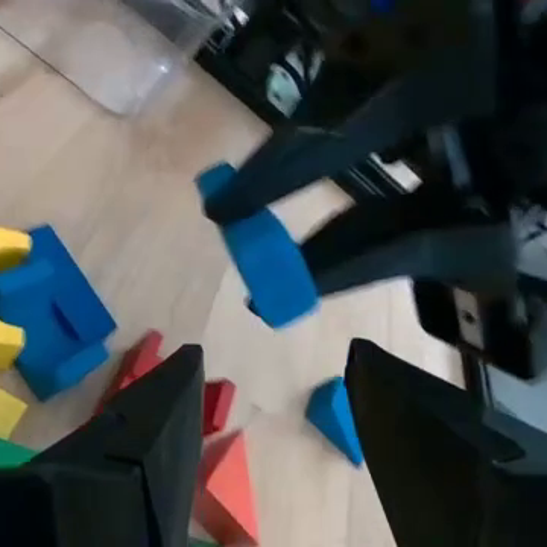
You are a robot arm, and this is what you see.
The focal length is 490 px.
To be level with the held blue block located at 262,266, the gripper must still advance 2 centimetres.
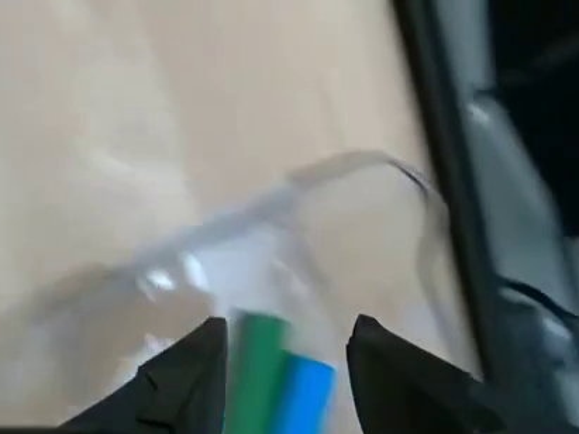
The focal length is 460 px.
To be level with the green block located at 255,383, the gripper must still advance 11 centimetres.
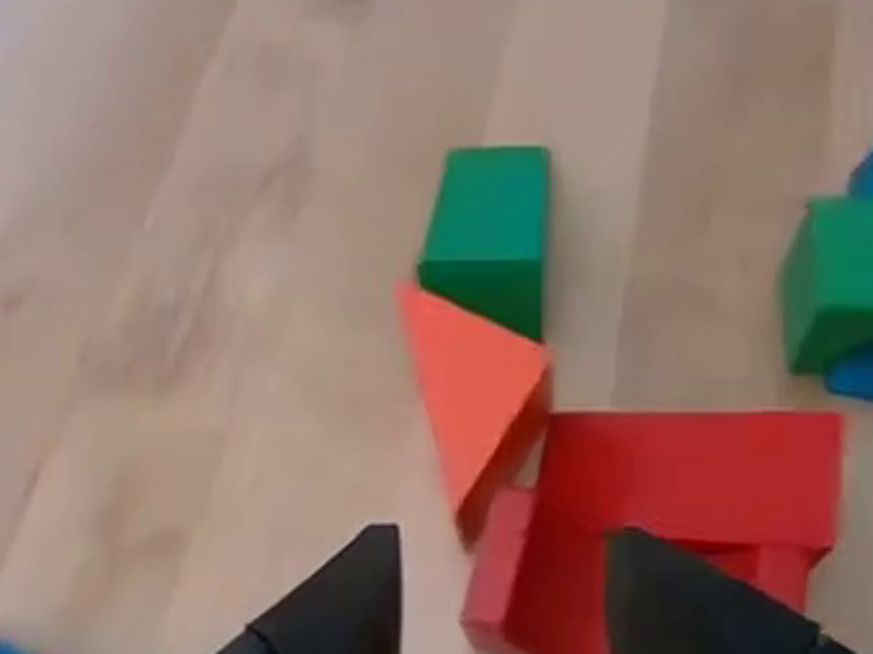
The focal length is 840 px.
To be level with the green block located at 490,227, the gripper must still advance 11 centimetres.
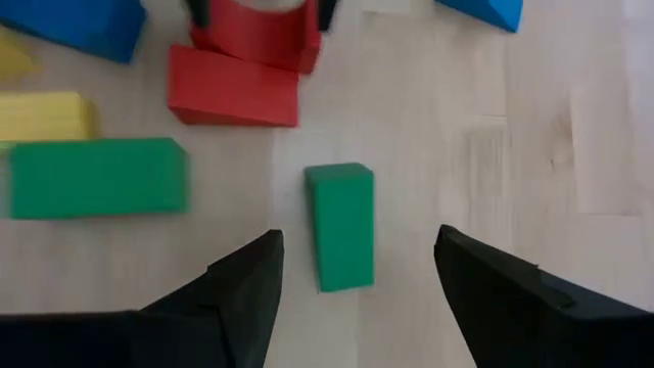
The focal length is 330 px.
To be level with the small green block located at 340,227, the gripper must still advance 4 centimetres.
